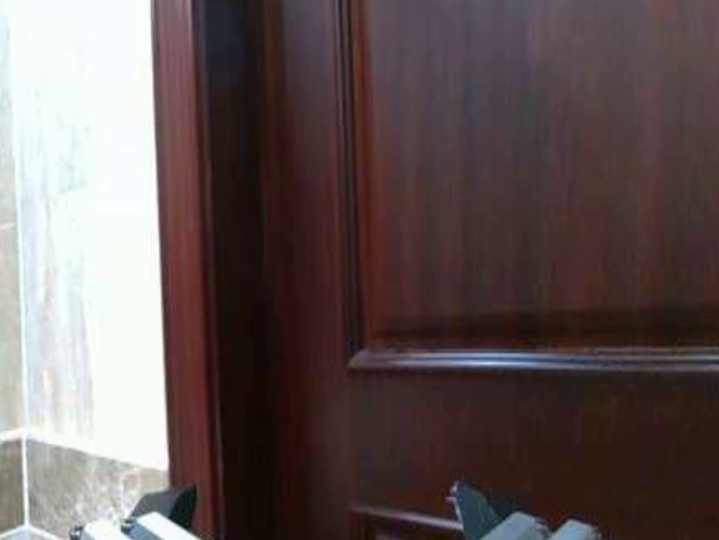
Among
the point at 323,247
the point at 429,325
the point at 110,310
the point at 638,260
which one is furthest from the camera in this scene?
the point at 110,310

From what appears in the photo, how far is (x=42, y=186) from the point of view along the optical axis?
838mm

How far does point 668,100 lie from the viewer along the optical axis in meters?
0.501

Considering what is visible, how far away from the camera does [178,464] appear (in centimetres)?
63.4

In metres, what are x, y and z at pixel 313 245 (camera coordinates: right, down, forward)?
(-0.059, -0.022, 0.680)

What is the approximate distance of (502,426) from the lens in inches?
22.09

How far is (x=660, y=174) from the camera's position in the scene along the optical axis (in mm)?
502

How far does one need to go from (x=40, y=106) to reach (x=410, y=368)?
693 millimetres

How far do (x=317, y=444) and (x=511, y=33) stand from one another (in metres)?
0.410

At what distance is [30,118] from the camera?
863mm

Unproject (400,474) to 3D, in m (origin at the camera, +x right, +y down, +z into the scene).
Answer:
(0.045, 0.176, 0.616)

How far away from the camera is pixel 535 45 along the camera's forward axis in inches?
21.92

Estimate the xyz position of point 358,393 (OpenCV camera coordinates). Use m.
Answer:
(-0.002, 0.111, 0.645)

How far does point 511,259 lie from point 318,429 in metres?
0.279

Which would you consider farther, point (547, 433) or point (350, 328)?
point (350, 328)

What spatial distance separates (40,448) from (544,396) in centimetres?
75.0

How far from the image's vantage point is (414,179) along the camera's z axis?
0.616 m

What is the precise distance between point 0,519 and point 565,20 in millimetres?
934

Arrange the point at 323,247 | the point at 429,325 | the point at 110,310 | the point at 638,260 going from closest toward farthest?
the point at 638,260
the point at 429,325
the point at 323,247
the point at 110,310

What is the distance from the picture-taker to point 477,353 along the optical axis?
0.577m

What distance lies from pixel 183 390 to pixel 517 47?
465 mm

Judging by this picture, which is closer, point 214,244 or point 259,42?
point 214,244

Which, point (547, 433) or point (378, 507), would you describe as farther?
point (378, 507)
